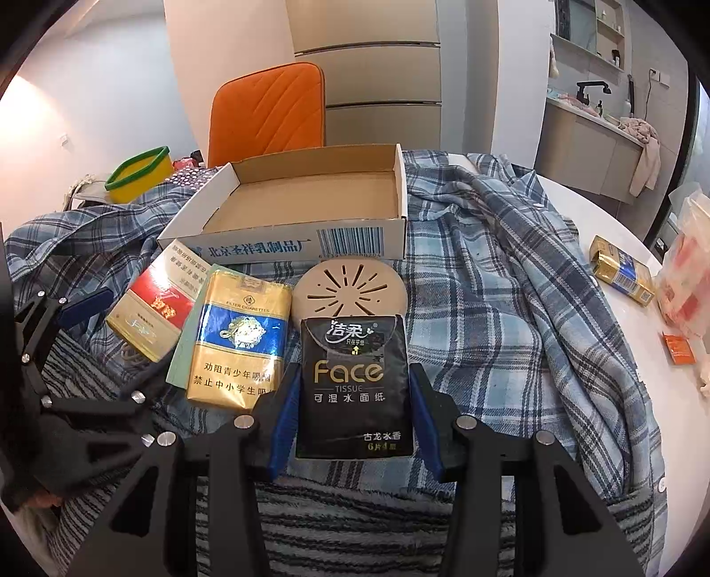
- Quick check: how far is the spot at (310,393) from the plaid shirt at (510,310)? A rough figure will do. Don't use digits.
- One hundred fifty-three millimetres.
- How far is the spot at (310,393) from me, looking through this camera? A rough figure will do. Don't use digits.
- One hundred four millimetres.
- distance camera the round beige vented disc at (350,289)
A rough figure will do. Don't use digits.
- One hundred eighty-seven millimetres.
- Between the spot at (414,224) and the spot at (184,381), which is nearer the lens?
- The spot at (184,381).
- Give the depth of the plaid shirt at (510,310) relative to the camera. A rough figure will do. Don't use digits.
- One hundred seventy-six millimetres.
